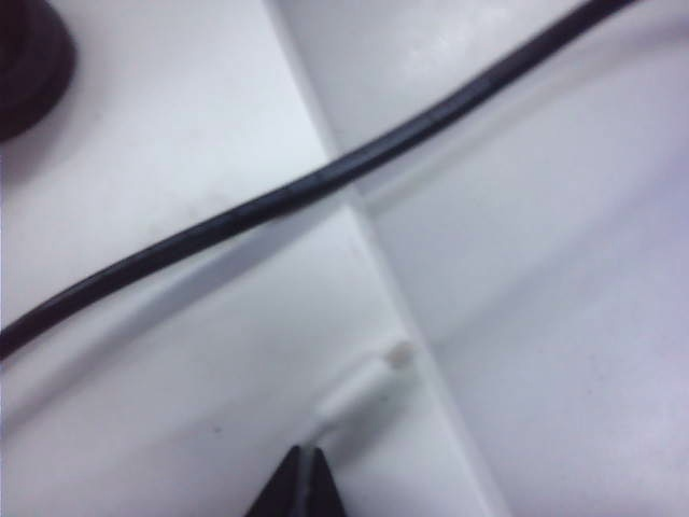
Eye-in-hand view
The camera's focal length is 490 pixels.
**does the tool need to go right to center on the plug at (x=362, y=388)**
Yep.

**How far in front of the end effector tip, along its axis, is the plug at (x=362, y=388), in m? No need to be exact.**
Around 0.02 meters forward.

